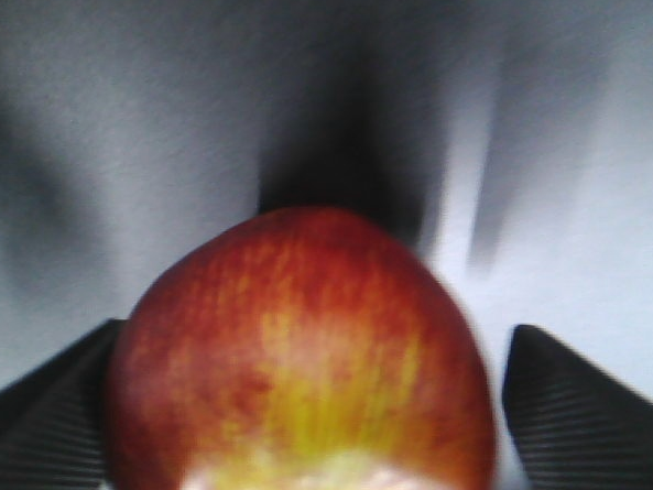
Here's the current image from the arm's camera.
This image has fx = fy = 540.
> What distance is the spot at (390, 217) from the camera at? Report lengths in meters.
~0.144m
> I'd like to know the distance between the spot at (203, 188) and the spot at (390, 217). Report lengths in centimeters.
~5.0cm
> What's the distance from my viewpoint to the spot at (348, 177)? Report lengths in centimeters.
~14.0cm
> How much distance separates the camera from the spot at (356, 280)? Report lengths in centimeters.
~8.7cm
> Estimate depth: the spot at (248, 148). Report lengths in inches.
~5.4in
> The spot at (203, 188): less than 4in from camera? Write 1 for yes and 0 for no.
0
